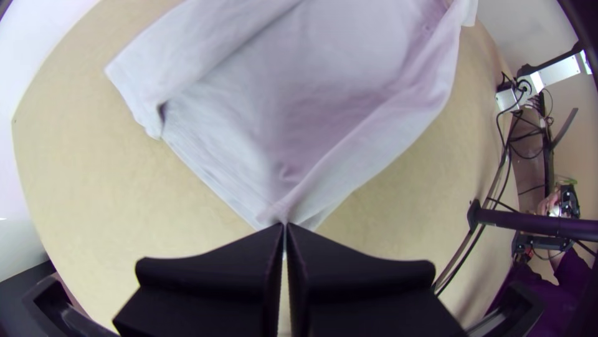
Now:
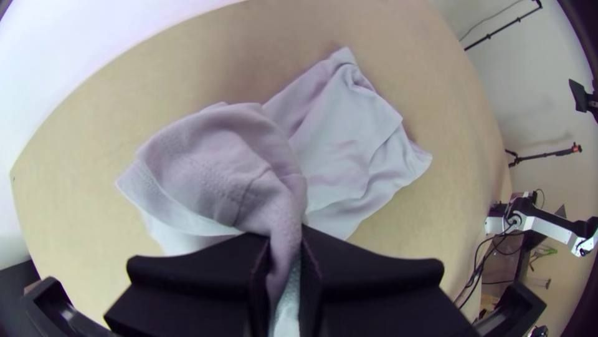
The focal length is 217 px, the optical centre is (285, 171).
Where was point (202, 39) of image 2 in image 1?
out of view
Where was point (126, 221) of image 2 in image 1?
[113, 80]
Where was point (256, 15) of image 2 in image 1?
out of view
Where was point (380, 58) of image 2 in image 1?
out of view
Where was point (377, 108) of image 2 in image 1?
out of view
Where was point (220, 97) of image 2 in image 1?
out of view
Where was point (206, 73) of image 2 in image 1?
out of view
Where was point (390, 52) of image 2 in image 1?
out of view
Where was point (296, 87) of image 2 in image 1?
out of view
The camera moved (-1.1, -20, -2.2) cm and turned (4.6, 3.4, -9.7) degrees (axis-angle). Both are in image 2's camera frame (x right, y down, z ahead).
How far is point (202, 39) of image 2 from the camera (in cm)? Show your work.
Match in image 1: out of view, so can't triangulate
Depth ≈ 24.7 cm
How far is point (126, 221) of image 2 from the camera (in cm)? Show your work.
Match in image 1: (113, 80)
Lens distortion: too large to triangulate
Depth ≈ 21.0 cm
